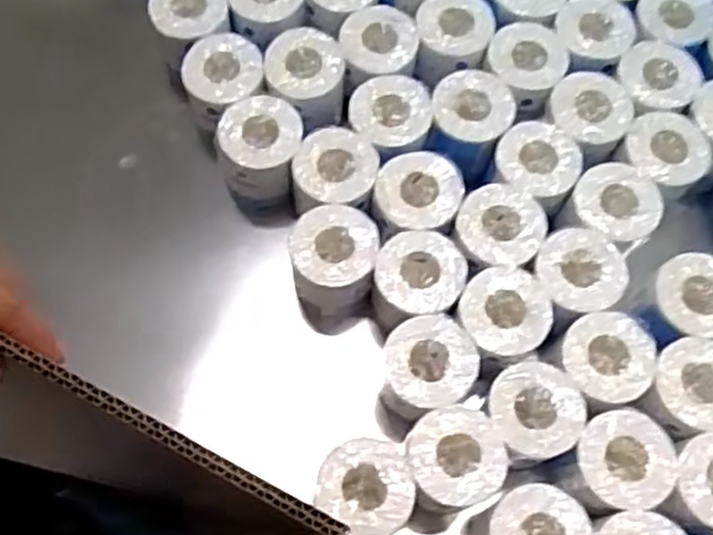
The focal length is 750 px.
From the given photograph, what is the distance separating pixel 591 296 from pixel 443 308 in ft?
0.53

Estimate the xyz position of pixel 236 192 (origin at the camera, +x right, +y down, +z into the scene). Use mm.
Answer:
(-151, -94, 933)

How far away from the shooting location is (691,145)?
891 mm

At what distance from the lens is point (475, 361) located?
77.8cm

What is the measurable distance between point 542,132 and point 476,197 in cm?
12.2

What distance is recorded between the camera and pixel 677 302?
0.83 meters

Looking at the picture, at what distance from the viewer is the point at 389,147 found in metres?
0.88

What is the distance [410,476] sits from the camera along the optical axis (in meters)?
0.74

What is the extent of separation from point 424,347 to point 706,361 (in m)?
0.30

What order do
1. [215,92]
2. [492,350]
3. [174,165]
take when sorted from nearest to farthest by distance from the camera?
[492,350], [215,92], [174,165]

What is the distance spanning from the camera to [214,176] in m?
0.96

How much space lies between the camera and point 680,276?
835 mm

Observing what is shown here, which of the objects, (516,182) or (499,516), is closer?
(499,516)

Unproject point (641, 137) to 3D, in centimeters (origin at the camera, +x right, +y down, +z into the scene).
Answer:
(33.8, -15.4, 89.8)

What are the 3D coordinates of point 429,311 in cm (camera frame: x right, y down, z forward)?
(7.8, 4.7, 80.3)

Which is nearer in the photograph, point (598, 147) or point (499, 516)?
point (499, 516)

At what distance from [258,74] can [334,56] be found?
0.10 metres

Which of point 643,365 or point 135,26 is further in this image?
point 135,26

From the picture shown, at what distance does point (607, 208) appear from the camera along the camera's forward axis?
85.7 centimetres

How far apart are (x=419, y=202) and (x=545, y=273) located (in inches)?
6.31

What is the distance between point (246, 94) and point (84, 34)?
1.305 ft

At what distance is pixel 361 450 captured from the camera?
736 millimetres

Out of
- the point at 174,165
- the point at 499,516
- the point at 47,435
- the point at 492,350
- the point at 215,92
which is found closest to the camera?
the point at 47,435
